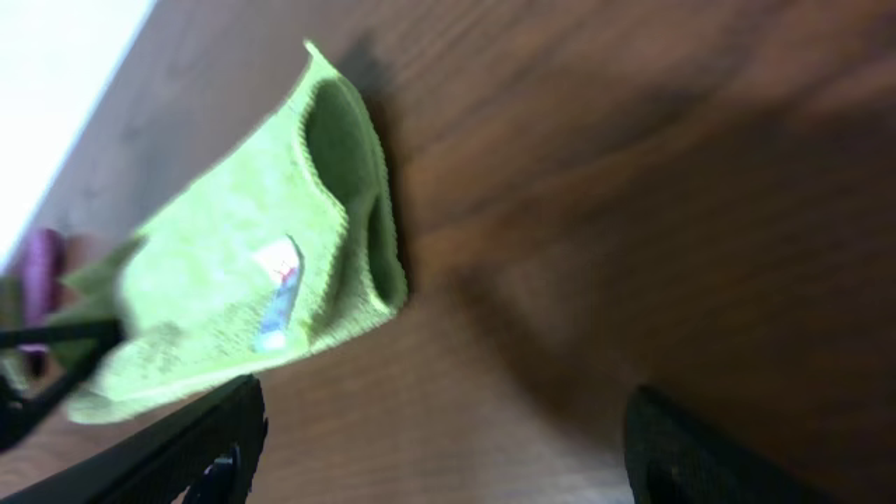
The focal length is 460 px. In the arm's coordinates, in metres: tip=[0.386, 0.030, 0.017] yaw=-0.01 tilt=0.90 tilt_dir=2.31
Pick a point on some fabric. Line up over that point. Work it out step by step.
Fabric: at (297, 188)
Where the gripper would land: (516, 401)
Gap right in the image ≈ -0.070 m
Gap up in the image ≈ 0.065 m
Image right, in the arm's axes = (cos(yaw), sin(yaw)) = (cos(-0.01), sin(-0.01)) = (1.000, -0.010)
Image up, in the arm's axes = (-sin(yaw), cos(yaw)) = (0.010, 1.000)
Move = gap right × image right + gap up × image up = -0.070 × (1.000, -0.010) + 0.065 × (0.010, 1.000) = (-0.069, 0.066) m
Goal = tip + move = (0.386, 0.030) + (-0.069, 0.066) = (0.317, 0.096) m
Length of the move = √((-0.069)² + 0.066²) = 0.095 m
Lined up before moving (within 0.02 m)? 0.095 ≥ 0.02, so no
